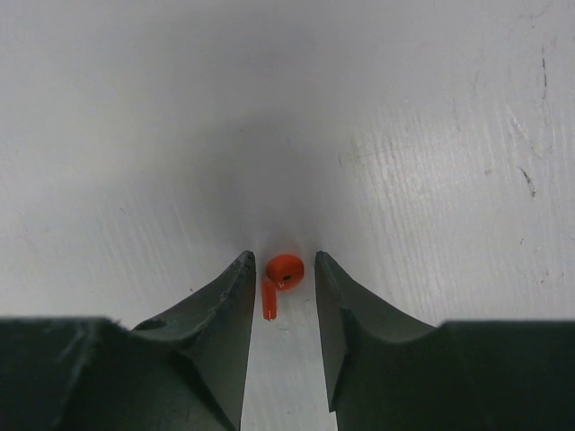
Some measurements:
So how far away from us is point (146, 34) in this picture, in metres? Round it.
About 0.14 metres from the camera.
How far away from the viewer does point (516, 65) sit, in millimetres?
128 millimetres.
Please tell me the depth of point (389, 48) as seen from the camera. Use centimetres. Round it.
About 13 centimetres.
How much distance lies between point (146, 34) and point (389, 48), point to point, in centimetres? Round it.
The distance is about 9 centimetres.
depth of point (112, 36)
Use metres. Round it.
Point (112, 36) sits about 0.14 metres away.
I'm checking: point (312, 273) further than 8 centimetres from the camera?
yes
